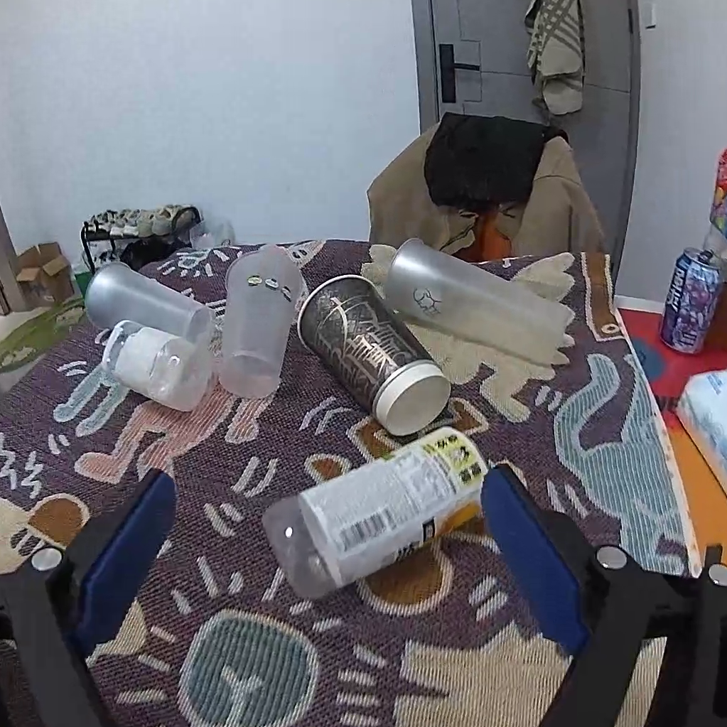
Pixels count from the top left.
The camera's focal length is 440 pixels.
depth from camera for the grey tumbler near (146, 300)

45.4 centimetres

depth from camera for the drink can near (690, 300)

35.6 centimetres

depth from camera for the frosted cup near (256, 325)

40.3 centimetres

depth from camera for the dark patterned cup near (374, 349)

33.7 centimetres

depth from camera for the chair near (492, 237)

92.6 centimetres

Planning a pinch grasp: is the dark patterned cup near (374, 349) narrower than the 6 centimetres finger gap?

No

